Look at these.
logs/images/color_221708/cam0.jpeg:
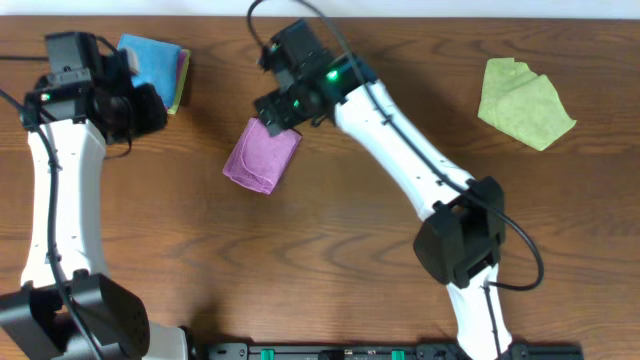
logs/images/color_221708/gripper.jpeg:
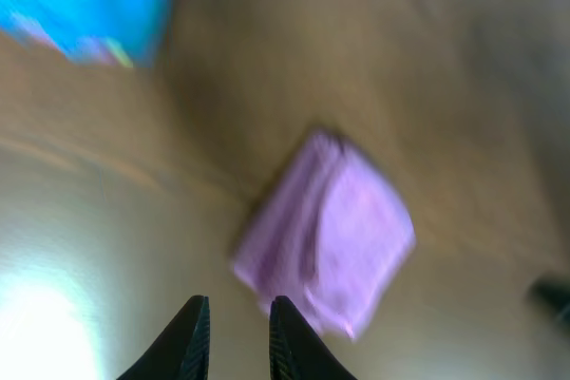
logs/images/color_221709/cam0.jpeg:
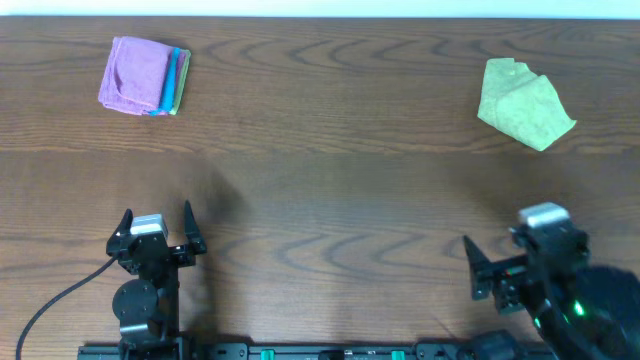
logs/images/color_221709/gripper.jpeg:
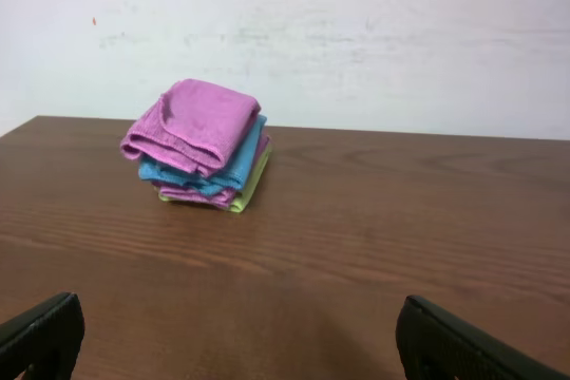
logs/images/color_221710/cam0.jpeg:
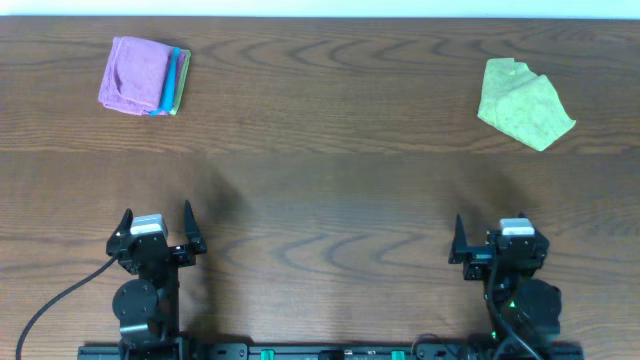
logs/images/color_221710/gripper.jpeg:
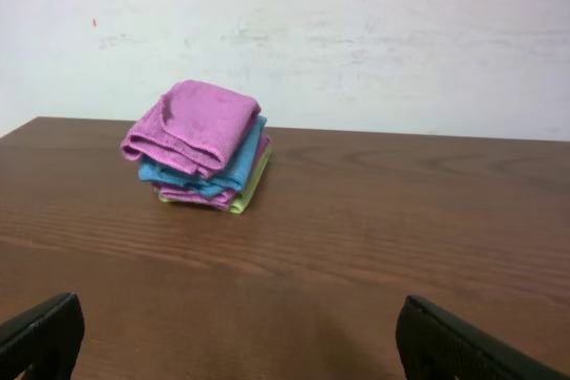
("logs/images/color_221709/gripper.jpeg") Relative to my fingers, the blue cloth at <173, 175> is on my left.
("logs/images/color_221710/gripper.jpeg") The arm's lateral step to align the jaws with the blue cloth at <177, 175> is 7 cm left.
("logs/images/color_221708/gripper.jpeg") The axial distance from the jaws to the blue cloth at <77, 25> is 14 cm.
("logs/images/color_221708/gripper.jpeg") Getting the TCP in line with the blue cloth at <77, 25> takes 9 cm left and 7 cm up.
